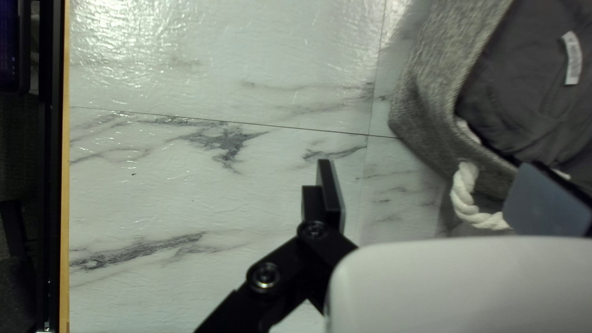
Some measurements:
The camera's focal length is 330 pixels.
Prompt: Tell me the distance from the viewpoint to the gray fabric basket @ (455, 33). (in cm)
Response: roughly 26.0 cm

